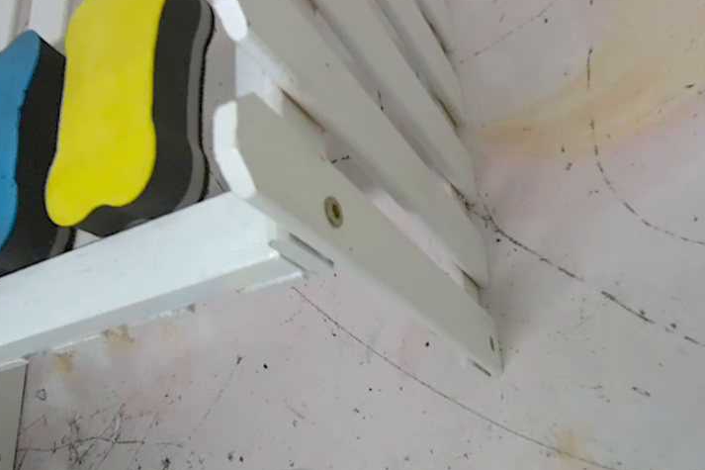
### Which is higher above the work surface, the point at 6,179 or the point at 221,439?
The point at 6,179 is higher.

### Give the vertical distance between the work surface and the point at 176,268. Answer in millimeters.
It's 142 millimetres up.

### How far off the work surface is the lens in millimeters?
The camera is at 253 millimetres.

